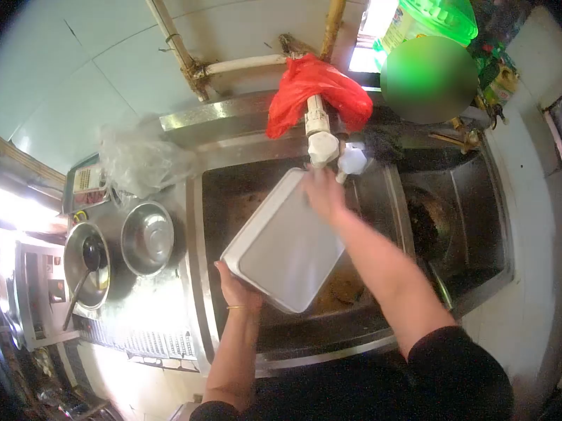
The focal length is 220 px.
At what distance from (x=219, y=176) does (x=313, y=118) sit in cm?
49.6

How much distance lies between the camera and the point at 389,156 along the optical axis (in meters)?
0.544

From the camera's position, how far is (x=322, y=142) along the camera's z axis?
0.926ft

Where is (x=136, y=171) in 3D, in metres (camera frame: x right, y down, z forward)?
(-0.357, -0.096, 0.444)

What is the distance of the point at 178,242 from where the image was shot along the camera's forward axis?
521 millimetres

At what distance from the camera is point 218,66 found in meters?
0.373

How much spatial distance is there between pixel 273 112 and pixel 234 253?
29.1 cm

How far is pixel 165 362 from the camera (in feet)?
3.476

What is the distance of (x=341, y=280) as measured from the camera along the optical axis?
69.8cm

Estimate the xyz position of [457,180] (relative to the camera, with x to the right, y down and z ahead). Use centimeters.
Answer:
(81.6, -14.3, 75.5)

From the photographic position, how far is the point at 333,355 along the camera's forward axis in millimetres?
437

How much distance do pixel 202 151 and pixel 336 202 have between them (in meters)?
0.382

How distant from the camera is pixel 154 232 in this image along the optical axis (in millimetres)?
523

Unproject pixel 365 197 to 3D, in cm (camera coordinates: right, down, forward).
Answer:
(29.1, -4.6, 70.9)

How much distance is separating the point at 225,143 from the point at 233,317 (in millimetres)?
438

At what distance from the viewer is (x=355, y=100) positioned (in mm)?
372

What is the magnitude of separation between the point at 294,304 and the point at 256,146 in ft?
1.372
